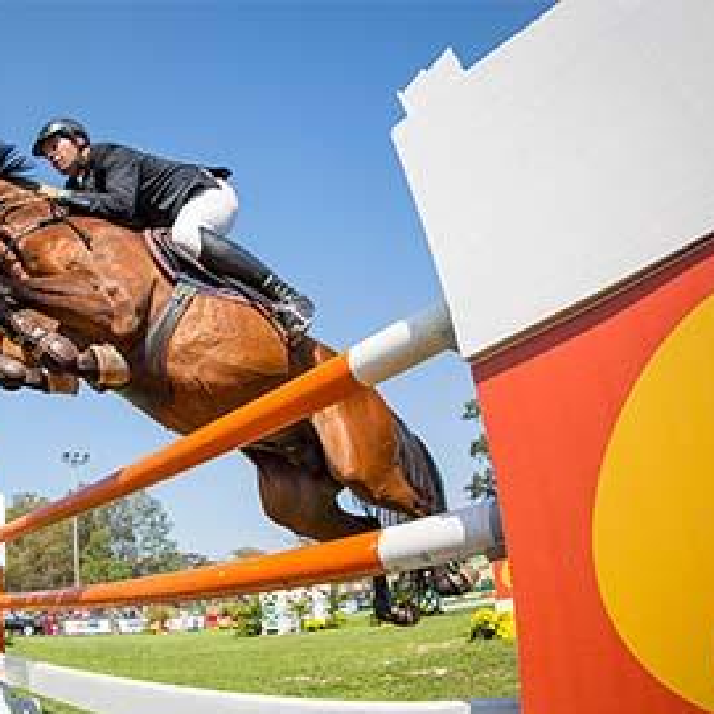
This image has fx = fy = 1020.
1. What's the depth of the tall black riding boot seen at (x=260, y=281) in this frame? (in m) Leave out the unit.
3.45
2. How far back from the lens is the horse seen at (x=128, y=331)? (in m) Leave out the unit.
3.28
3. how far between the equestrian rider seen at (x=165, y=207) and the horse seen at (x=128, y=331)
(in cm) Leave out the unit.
61
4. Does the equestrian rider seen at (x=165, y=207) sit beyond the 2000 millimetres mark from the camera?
yes
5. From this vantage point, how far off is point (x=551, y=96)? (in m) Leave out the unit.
1.33
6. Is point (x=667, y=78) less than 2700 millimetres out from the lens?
yes
